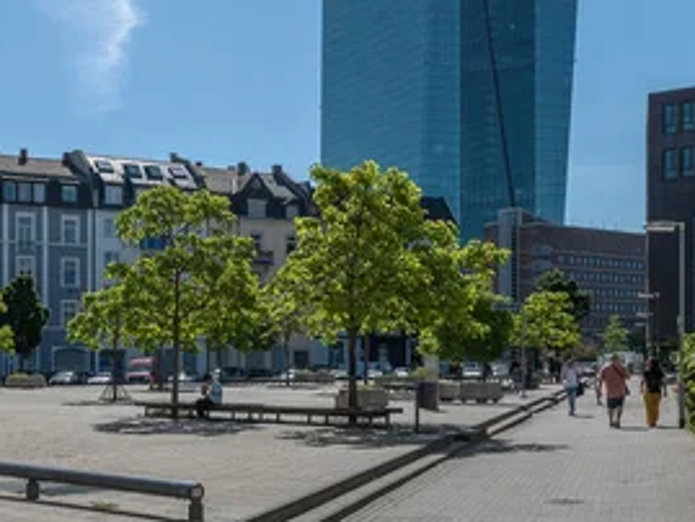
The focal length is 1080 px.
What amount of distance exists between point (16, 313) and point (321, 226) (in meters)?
44.6

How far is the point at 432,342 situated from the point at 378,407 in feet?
48.0

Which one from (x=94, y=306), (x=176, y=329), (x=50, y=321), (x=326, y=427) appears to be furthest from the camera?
(x=50, y=321)

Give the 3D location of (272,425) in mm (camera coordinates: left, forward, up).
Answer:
(1807, 25662, -3916)

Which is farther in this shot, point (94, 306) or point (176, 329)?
point (94, 306)

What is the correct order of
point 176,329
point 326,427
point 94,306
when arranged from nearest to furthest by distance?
1. point 326,427
2. point 176,329
3. point 94,306

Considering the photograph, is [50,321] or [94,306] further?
[50,321]

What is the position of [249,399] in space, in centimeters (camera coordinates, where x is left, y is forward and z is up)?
(373, 4049, -522)

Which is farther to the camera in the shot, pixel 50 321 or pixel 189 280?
pixel 50 321

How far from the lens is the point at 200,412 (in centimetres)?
2763

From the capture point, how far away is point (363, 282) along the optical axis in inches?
980

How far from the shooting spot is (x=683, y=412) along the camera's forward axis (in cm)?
2895

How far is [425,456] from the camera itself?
19.2 meters

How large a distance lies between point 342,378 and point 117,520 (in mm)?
51185

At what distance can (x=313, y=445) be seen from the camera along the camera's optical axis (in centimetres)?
1971

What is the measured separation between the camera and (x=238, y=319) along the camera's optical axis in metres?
28.8

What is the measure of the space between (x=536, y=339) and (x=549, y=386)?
3.01 meters

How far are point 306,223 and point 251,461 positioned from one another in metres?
9.69

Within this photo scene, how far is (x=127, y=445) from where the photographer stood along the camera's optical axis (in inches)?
773

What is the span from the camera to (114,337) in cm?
3592

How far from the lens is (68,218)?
7529cm

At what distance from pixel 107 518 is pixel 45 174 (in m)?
68.2

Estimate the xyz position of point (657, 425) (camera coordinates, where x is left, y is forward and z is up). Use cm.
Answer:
(-792, 2921, -426)
